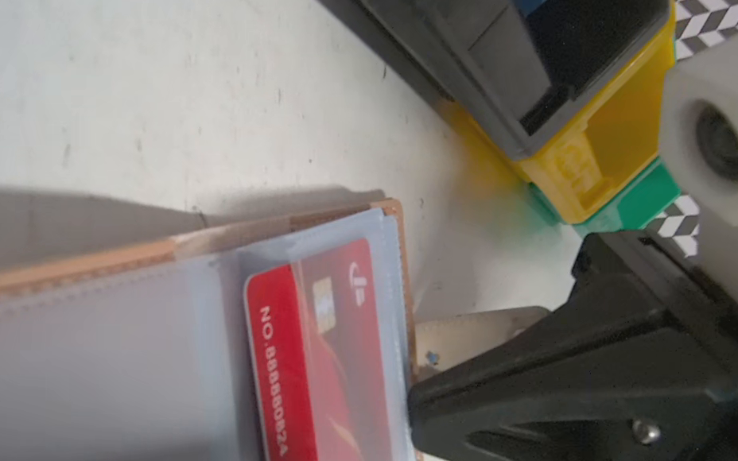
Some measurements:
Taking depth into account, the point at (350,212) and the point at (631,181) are 23cm apart.
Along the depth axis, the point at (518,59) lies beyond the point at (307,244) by 6cm.
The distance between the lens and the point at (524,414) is 16cm.
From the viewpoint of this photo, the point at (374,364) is 15cm away.
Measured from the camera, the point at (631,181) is 33cm away.
